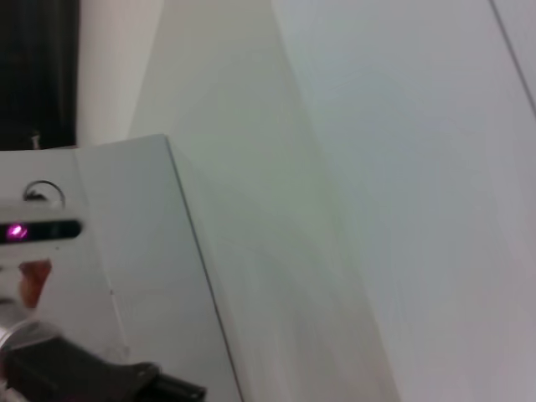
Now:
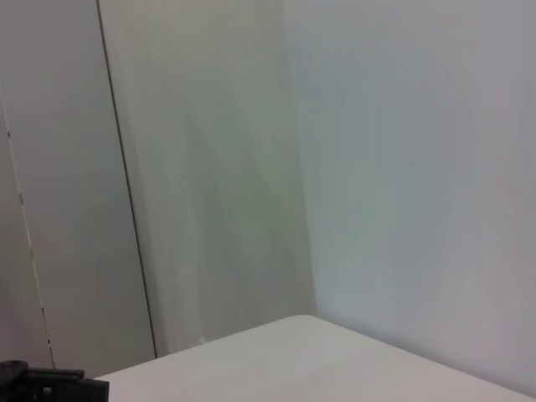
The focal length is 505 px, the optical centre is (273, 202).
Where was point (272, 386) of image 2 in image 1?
out of view
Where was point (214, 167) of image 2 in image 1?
[295, 301]
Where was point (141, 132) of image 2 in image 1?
[227, 275]
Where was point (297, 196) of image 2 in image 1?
[374, 324]
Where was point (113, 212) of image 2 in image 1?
[212, 352]
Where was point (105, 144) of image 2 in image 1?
[198, 290]
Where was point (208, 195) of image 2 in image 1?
[294, 328]
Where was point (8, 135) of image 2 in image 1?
[117, 297]
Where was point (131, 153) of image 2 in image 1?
[222, 294]
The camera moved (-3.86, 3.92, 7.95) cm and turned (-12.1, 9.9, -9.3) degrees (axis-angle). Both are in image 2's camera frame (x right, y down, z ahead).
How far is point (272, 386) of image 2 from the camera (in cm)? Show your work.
In image 1: out of view, so can't triangulate
Estimated depth ≈ 57.4 cm
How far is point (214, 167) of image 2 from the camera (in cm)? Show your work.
In image 1: (295, 301)
Lens distortion: small
Corrected for the turn = (295, 301) rotated by (12.1, -9.9, 9.3) degrees = (200, 189)
Disparity in y = 189 - 167 = 22 px
Pixels from centre = 189 - 202 = -13 px
Depth = (focal length * move down - pixels from centre * move ahead) / disparity = (505 * 3.92 - (-13) * 7.95) / 22 = (1979.6 - (-103.35)) / 22 = 2082.95 / 22 = 94.7 cm
